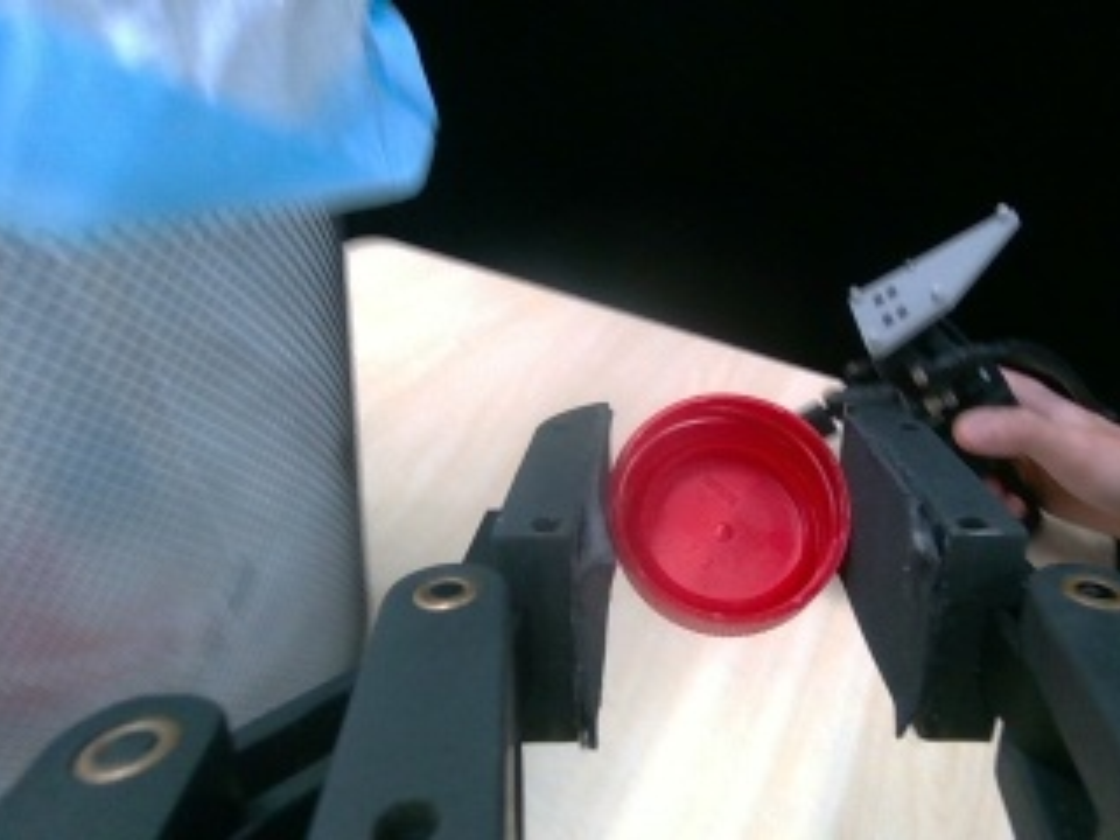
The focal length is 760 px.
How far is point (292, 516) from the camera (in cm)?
22.7
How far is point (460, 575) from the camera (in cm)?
7.1
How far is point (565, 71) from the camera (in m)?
1.349
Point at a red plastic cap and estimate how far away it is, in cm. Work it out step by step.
Pixel: (729, 498)
Opposite edges: (729, 397), (729, 631)
Apparent span = 631 - 397 = 234 px
Physical span ≈ 3.1 cm
Distance from the camera = focal length * physical span / apparent span = 760 * 3.1 / 234 = 10.1 cm
